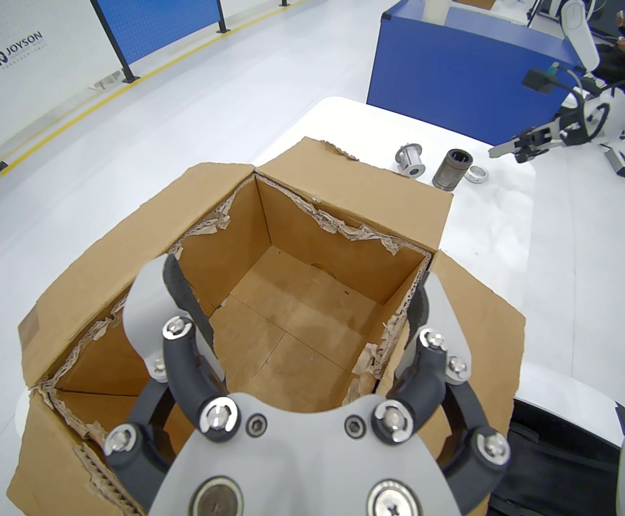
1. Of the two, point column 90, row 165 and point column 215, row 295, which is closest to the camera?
Point column 215, row 295.
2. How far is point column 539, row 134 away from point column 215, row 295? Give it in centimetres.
62cm.
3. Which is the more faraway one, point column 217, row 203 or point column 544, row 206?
Point column 544, row 206.
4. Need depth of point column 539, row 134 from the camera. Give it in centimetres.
38cm.
